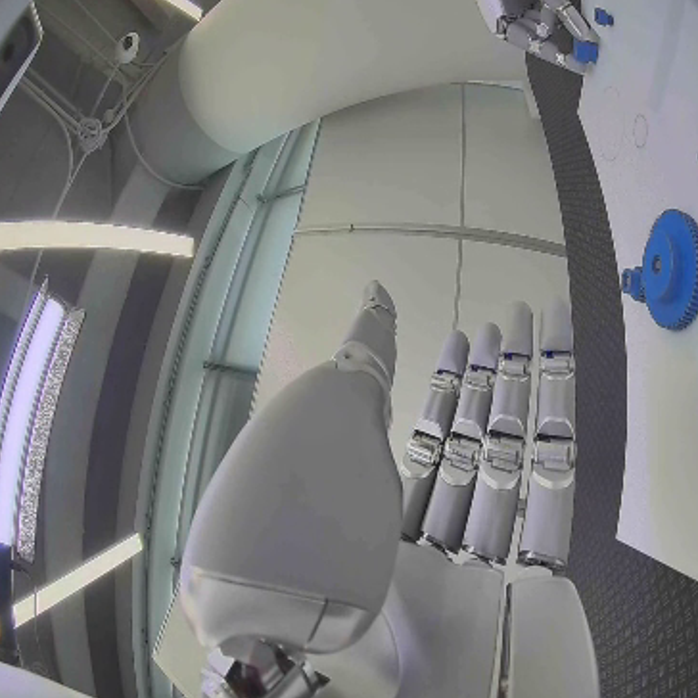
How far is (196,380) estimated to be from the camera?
1780 mm

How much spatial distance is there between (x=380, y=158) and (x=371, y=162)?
0.047 meters

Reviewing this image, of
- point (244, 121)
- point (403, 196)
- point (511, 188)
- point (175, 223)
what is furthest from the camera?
point (175, 223)

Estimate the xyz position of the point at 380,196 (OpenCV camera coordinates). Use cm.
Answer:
(12.8, -52.5, 104.9)

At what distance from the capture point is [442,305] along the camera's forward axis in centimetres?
85.3

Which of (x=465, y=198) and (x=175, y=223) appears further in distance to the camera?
(x=175, y=223)

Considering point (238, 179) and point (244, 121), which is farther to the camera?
point (238, 179)

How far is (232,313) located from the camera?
6.461 ft

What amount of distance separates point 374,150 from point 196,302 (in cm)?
140.3

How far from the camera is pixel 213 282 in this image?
5.943 feet

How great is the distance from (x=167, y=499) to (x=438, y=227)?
2.178 metres

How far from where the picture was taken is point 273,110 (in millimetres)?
1184

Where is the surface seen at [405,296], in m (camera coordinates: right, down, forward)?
(0.201, -0.154, 0.917)

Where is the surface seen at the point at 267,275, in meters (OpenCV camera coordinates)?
(-0.604, -0.445, 1.871)

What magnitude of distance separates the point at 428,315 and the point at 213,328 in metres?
1.688

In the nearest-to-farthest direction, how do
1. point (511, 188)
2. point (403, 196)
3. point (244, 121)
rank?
point (511, 188) < point (403, 196) < point (244, 121)

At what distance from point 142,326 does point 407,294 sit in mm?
1666

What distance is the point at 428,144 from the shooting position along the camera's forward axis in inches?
39.25

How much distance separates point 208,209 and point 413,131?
138.9cm

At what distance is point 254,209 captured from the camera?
80.87 inches

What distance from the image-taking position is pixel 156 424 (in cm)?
138.8

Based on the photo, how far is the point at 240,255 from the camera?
2.021m

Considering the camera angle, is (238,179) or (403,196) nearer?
(403,196)
